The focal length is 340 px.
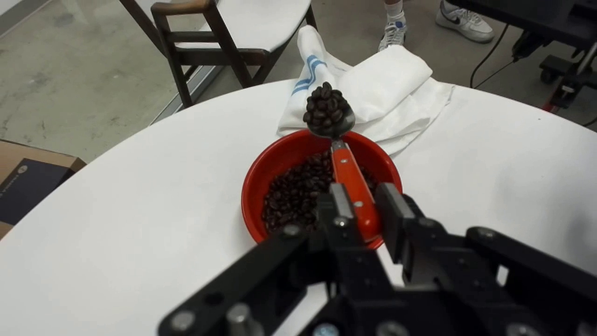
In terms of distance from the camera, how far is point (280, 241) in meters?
0.115

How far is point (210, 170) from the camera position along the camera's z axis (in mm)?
450

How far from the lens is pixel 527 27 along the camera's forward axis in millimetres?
447

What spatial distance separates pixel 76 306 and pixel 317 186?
0.975 feet

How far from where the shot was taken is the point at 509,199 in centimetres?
36.9

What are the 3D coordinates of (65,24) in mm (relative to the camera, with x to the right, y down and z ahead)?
(-1558, -963, 2292)

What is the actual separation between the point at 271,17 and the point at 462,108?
0.875 m

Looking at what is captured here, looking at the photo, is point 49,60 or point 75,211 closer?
point 75,211

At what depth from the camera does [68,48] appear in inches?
83.40

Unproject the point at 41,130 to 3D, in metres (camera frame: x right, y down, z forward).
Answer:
(-1.294, -0.191, 1.727)

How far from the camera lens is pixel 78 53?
2.064m

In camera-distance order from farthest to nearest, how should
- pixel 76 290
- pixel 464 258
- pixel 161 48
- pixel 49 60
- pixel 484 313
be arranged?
pixel 49 60 → pixel 161 48 → pixel 76 290 → pixel 464 258 → pixel 484 313

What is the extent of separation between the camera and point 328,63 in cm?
51.2

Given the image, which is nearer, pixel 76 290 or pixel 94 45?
pixel 76 290

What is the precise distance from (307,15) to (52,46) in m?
1.828

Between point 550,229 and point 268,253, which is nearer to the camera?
point 268,253

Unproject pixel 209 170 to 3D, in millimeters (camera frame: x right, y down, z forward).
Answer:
(-116, 2, 450)

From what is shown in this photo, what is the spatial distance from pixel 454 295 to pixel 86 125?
6.418 ft

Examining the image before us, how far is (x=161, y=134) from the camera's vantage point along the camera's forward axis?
1.644 feet

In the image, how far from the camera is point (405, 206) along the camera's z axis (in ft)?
0.461

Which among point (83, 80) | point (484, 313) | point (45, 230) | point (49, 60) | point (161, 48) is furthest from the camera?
point (49, 60)

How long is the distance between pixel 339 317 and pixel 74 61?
96.03 inches

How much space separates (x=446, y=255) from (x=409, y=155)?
33.1cm
